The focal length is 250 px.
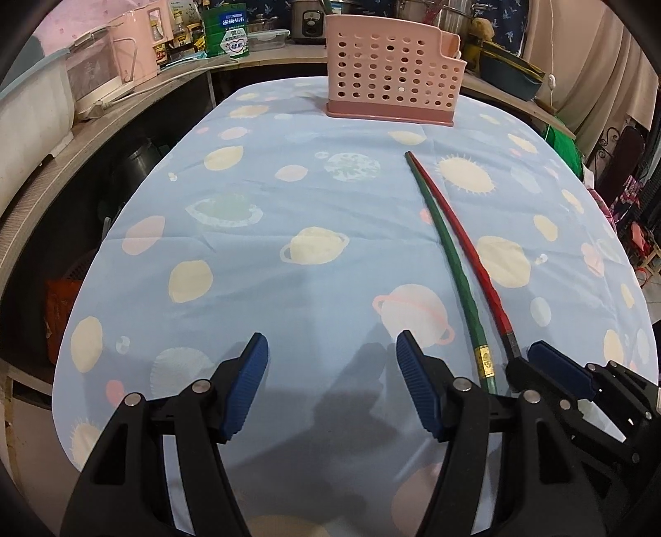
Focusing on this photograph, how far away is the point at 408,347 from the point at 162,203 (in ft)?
0.772

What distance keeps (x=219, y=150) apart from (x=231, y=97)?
24.0cm

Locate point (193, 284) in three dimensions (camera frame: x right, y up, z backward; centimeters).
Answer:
(-9.1, -1.1, -15.1)

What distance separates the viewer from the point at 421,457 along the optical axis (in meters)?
0.096

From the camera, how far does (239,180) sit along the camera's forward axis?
210 millimetres

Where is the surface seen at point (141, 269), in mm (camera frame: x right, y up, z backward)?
(-145, -1, -156)

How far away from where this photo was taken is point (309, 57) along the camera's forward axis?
446 mm

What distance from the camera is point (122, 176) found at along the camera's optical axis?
0.385m

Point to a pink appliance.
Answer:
(136, 49)

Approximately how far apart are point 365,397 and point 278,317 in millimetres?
65

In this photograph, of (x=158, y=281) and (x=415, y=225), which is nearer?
(x=158, y=281)

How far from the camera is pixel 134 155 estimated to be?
381mm

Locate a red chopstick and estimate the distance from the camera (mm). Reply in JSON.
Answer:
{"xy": [467, 244], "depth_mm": 168}

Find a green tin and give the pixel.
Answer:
(225, 32)

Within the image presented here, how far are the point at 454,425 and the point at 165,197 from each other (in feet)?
0.888

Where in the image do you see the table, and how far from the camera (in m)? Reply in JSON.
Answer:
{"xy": [288, 269], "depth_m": 0.159}

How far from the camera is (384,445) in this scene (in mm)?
101

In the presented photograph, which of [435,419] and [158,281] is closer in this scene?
[435,419]

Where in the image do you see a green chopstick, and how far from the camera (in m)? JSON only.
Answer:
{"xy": [446, 244], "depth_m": 0.170}

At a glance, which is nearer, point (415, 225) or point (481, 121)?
point (415, 225)

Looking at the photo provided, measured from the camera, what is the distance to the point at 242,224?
0.590 feet

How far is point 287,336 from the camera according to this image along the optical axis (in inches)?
5.28

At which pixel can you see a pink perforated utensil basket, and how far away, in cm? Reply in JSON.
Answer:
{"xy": [388, 70], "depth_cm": 23.6}
